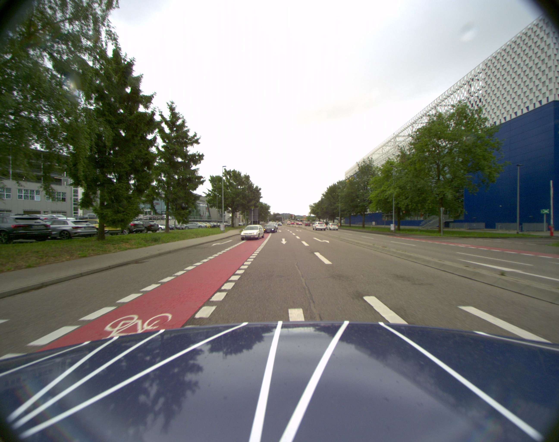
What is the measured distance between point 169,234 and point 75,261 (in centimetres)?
1071

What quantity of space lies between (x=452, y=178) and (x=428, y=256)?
84.5ft

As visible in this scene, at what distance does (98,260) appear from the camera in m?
8.71

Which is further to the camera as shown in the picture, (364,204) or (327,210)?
(327,210)

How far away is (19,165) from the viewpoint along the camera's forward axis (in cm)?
674

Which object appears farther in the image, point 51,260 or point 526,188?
point 526,188

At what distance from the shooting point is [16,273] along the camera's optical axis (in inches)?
255

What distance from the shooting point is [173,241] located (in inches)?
639

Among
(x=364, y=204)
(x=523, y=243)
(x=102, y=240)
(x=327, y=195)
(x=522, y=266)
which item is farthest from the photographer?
(x=327, y=195)

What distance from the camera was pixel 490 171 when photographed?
70.0 feet

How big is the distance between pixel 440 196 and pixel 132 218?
33.7 metres

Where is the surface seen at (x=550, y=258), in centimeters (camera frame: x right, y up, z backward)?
(1305, -171, -949)

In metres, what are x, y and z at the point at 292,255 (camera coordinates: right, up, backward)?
(0.58, -1.61, -9.74)

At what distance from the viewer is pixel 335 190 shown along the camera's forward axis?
6915 centimetres

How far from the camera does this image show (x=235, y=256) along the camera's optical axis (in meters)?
10.0

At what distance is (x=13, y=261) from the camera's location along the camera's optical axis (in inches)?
281

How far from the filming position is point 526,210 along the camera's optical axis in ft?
92.5

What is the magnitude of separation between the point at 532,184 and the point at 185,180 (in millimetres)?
45659

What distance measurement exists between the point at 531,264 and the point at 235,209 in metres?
44.0

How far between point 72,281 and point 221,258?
5057mm

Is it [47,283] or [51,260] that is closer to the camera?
[47,283]

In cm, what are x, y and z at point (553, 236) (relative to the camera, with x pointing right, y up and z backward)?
(2829, -138, -2037)

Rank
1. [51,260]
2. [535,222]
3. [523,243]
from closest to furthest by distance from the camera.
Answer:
[51,260] → [523,243] → [535,222]
